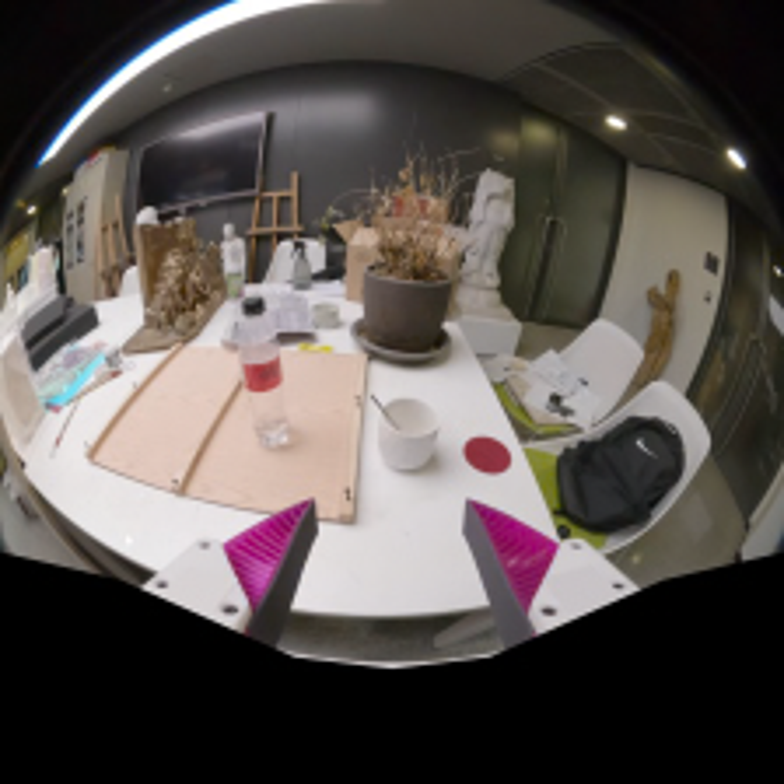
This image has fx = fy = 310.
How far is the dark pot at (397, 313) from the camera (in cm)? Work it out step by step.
True size: about 18.5 cm
Edges: (366, 305), (442, 319)
Size in pixels = sqrt((442 - 366)^2 + (319 - 305)^2) = 77 px
Depth = focal length * true size / size in pixels = 310 * 18.5 / 77 = 74.5 cm
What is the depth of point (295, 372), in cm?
66.4
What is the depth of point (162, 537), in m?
0.298
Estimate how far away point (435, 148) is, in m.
2.079
